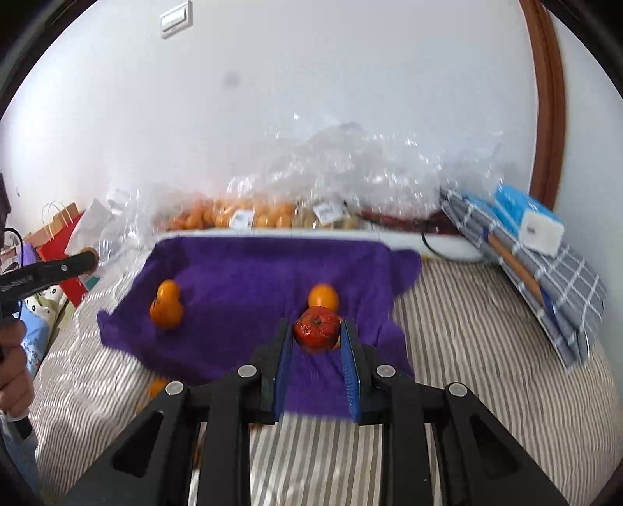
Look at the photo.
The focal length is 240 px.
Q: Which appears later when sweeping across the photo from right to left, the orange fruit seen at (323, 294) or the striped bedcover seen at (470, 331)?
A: the orange fruit
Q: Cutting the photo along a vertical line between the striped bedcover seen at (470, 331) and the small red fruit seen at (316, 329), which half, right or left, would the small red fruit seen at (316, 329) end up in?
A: left
